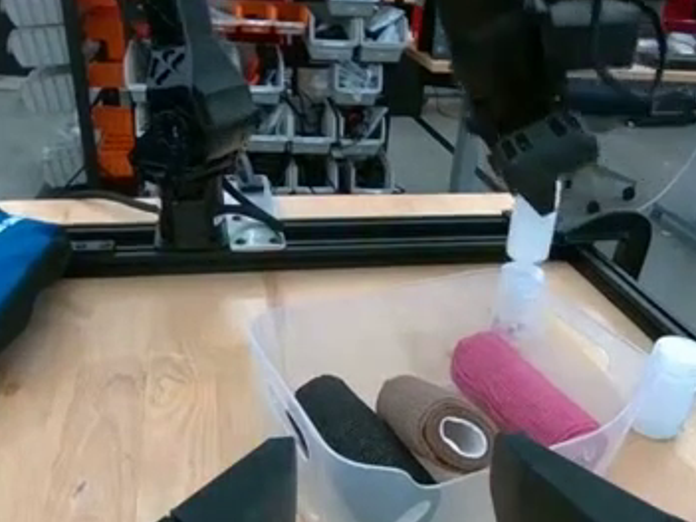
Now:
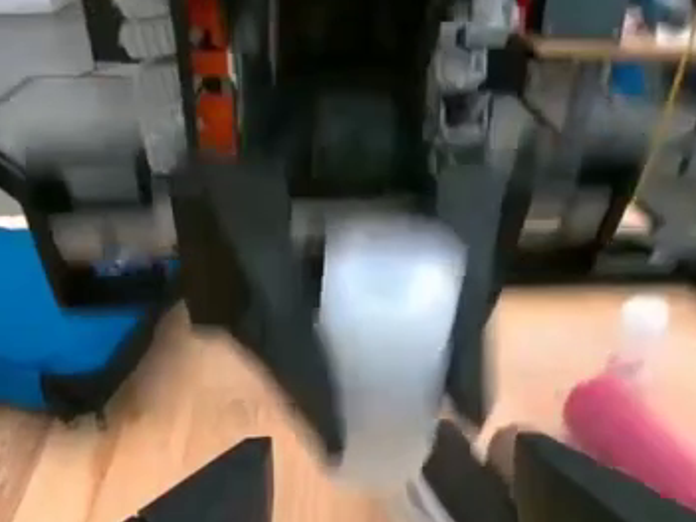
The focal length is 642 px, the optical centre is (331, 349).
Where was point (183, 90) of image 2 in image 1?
[78, 102]
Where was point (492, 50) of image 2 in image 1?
[387, 66]
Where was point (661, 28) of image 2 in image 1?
hidden
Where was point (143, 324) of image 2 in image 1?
[24, 292]
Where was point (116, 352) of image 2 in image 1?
out of view
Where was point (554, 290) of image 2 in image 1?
[441, 267]
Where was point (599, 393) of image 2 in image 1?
[481, 348]
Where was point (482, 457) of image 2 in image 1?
[371, 412]
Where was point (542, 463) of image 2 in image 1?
on the gripper
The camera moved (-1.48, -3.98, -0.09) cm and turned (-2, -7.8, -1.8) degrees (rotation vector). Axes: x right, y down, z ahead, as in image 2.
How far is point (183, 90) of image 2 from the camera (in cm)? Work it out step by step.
Same point in image 1: (78, 102)
Lens distortion: small
Without the rotation = (78, 102) rotated by (2, 7.8, 1.8) degrees = (179, 81)
Disparity in y = 81 - 90 = -9 px, too small to triangulate
Depth by eye ~ 237.9 cm
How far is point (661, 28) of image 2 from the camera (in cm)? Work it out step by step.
Same point in image 1: hidden, so can't triangulate
Depth by eye ~ 199.0 cm
